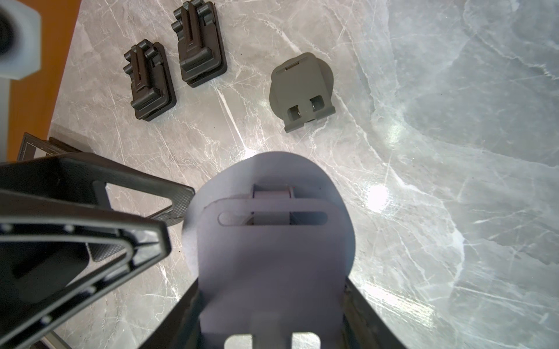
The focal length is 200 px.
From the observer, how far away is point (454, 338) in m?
0.192

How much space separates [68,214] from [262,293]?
81mm

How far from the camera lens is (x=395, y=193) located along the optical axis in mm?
218

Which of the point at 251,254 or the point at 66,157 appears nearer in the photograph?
the point at 251,254

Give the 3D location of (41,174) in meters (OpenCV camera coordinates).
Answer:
(-0.131, 0.002, 0.110)

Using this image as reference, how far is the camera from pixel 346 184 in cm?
23.4

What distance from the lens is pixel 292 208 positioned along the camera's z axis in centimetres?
7.6

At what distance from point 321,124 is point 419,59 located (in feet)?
0.410

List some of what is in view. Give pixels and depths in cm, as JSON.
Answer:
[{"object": "folded grey phone stand", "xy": [265, 242], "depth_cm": 7.7}]

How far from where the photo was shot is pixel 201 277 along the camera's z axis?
79 mm

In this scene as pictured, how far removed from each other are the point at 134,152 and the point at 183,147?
0.105 metres

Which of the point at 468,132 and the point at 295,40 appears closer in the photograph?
the point at 468,132

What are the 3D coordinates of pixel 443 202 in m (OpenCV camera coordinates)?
(0.177, 0.032, 0.204)

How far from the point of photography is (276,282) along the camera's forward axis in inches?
3.12

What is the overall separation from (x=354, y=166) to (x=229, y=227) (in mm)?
196

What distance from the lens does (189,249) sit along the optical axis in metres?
0.099

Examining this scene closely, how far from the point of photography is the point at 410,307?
0.673 ft

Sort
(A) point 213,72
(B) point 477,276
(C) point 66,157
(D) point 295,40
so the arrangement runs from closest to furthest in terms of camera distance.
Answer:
(C) point 66,157 → (B) point 477,276 → (D) point 295,40 → (A) point 213,72
